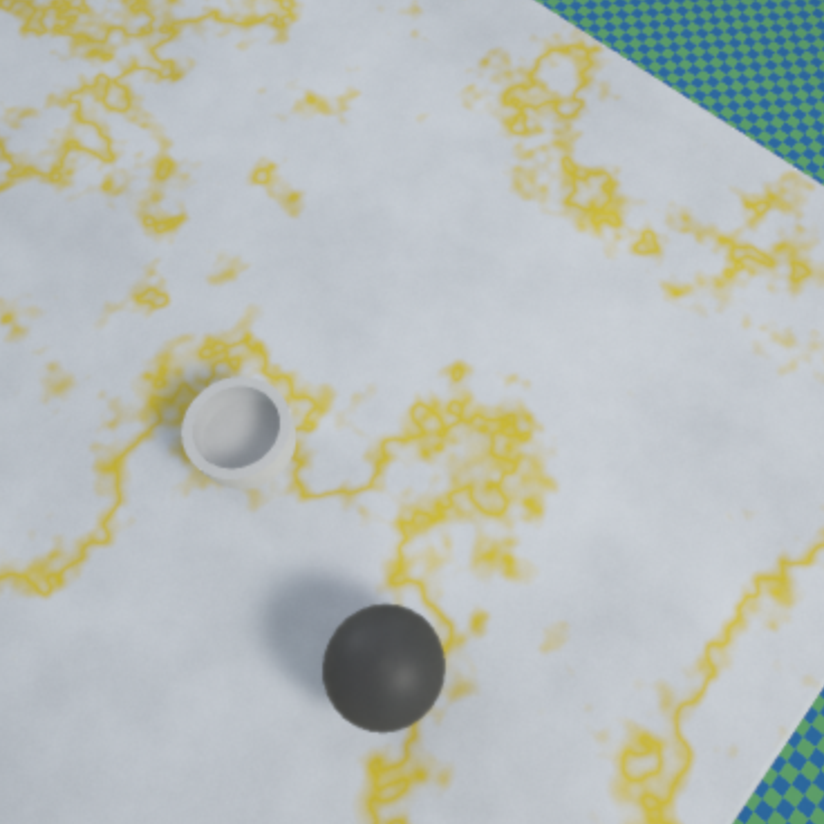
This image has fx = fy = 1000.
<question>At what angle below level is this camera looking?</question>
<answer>69 deg</answer>
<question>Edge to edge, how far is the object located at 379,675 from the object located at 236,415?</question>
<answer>6 cm</answer>
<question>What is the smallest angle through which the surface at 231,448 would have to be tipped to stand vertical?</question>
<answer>90 deg</answer>
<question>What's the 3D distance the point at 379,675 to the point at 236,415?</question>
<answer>12 cm</answer>
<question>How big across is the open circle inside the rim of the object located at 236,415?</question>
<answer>3 cm</answer>
